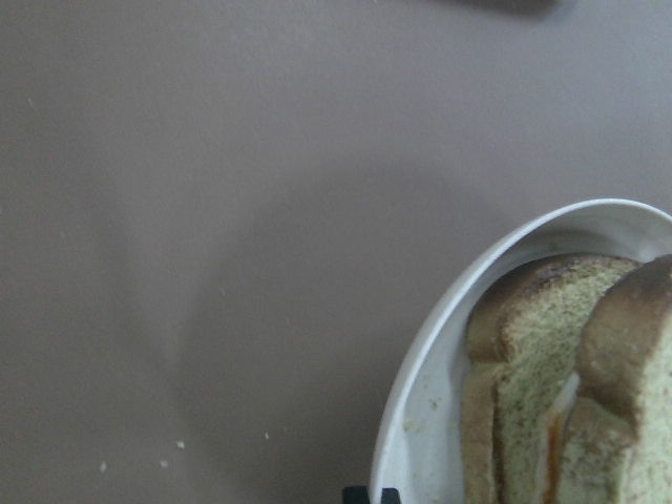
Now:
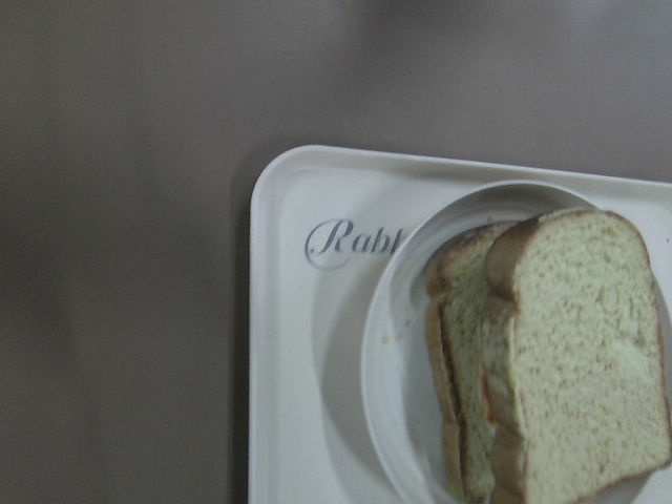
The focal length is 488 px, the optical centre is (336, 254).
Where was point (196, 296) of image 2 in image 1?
out of view
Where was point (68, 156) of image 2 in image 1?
out of view
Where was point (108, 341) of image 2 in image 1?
out of view
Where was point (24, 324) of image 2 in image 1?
out of view
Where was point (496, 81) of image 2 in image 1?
out of view
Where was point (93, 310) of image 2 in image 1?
out of view
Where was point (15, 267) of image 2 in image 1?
out of view
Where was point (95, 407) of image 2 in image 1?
out of view
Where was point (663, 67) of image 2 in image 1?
out of view
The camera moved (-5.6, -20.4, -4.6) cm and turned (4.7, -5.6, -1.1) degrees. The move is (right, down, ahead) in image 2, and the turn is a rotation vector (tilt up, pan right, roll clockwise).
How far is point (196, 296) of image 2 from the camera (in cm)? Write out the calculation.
Match in image 1: out of view, so can't triangulate
Depth ≈ 24.6 cm
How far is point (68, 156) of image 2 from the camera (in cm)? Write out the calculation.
Match in image 1: out of view, so can't triangulate
Depth ≈ 23.4 cm
